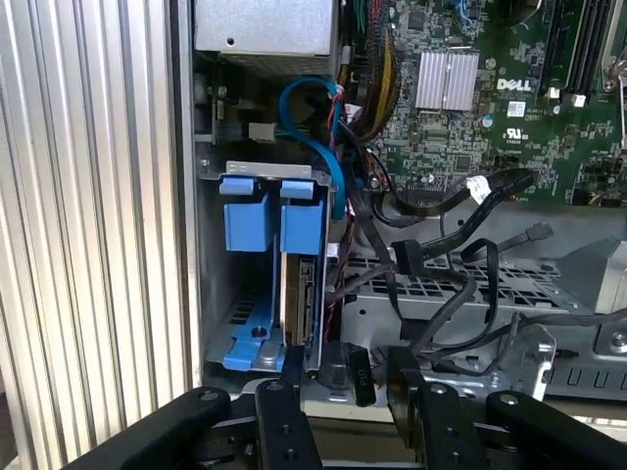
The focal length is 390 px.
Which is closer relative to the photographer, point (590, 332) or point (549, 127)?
point (590, 332)

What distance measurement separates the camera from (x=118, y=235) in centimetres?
38.5

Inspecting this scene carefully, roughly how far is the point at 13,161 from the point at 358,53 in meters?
0.343

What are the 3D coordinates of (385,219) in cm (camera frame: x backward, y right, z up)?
(-33.5, 6.1, 1.7)

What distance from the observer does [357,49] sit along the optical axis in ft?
0.985

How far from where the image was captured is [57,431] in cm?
46.1

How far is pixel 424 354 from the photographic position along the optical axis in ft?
0.873

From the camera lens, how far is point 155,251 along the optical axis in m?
0.388

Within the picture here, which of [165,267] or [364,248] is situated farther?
[165,267]

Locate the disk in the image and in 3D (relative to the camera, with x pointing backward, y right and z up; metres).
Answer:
(301, 295), at (-0.222, -0.008, -0.032)

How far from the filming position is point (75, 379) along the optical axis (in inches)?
17.14

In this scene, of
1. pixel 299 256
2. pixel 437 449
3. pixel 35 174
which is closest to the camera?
pixel 437 449

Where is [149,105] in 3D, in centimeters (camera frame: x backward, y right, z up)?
(-35.1, -15.0, 12.3)

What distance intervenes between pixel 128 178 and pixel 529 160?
359 mm

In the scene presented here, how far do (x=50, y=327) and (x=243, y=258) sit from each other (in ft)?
0.878

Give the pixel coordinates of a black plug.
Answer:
(352, 376)

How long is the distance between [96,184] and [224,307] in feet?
0.680

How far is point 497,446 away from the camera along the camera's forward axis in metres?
0.102

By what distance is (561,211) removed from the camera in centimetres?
33.7
